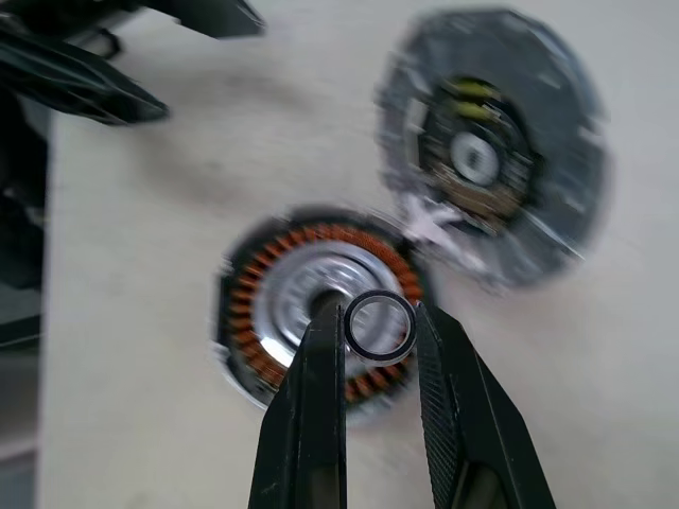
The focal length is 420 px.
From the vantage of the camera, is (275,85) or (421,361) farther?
(275,85)

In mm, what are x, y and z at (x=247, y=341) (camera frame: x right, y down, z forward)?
(-32, 33, 157)

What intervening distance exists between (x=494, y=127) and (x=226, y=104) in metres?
0.172

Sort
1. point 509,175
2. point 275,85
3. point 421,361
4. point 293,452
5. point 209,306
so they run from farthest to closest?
point 275,85
point 209,306
point 509,175
point 421,361
point 293,452

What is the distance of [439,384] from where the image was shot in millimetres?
74

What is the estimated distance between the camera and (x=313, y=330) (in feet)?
0.271

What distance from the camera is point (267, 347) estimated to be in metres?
0.156

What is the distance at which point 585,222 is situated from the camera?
0.114m

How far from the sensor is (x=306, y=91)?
252mm

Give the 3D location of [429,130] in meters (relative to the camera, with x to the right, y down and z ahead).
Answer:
(0.034, -0.044, 0.149)

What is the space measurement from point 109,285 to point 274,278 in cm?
8.2

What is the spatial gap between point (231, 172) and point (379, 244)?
3.92 inches

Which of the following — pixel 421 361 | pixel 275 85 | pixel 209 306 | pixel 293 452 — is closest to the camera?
pixel 293 452

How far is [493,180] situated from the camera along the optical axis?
0.139 m

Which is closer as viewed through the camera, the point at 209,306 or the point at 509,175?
the point at 509,175

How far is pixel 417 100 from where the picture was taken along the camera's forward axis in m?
0.147

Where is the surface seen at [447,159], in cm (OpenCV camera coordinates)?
(4.0, -3.4, 14.9)

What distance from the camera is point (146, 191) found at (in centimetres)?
22.0

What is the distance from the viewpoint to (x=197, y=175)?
0.225 metres

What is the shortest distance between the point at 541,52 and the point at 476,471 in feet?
0.341

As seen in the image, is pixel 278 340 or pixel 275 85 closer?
pixel 278 340

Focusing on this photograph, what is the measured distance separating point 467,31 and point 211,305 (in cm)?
14.0
